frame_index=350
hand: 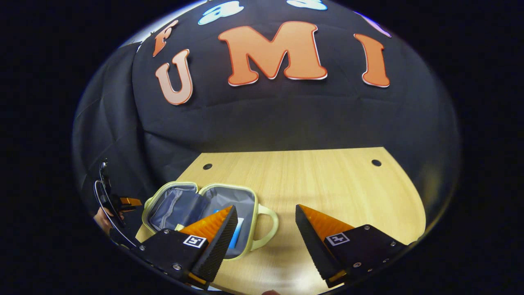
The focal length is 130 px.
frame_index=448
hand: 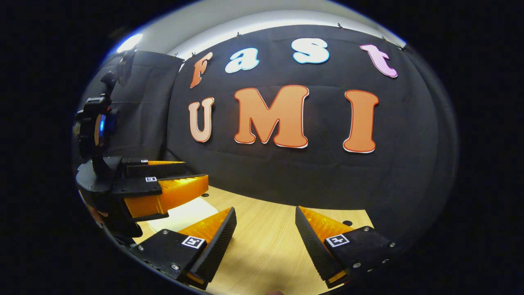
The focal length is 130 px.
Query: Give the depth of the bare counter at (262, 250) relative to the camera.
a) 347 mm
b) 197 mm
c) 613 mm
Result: a
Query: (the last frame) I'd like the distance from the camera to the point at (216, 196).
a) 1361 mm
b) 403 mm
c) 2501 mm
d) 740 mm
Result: d
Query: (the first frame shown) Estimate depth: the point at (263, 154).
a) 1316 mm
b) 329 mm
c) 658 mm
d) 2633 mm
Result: c
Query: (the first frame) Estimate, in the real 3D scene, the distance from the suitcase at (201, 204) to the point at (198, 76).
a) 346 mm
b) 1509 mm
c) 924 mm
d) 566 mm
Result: d
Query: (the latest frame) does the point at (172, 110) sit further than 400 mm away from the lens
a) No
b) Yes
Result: b
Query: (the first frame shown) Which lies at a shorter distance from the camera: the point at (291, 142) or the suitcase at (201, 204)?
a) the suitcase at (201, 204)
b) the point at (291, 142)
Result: a
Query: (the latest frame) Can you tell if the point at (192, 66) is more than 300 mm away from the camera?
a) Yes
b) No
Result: a
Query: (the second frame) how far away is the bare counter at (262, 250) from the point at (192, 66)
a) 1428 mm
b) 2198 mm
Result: a
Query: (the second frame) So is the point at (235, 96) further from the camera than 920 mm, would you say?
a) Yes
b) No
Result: b
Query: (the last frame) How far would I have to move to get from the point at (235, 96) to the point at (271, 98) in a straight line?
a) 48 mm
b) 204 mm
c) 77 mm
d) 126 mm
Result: b
